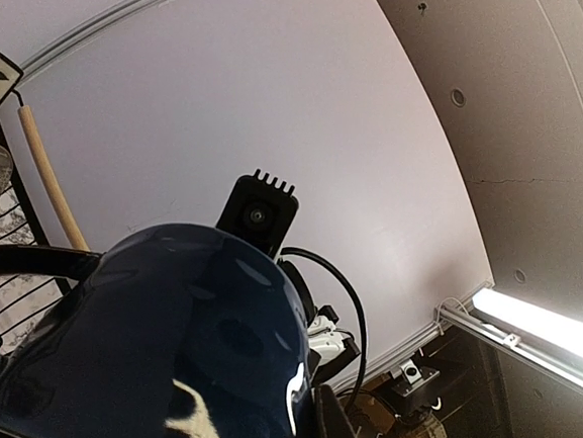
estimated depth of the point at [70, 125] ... 24.3 inches.
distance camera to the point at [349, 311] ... 29.8 inches.
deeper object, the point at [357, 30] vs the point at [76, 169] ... The point at [357, 30].
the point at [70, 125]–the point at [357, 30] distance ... 27.3 inches.
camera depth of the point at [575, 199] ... 55.8 inches.
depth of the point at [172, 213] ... 26.6 inches.
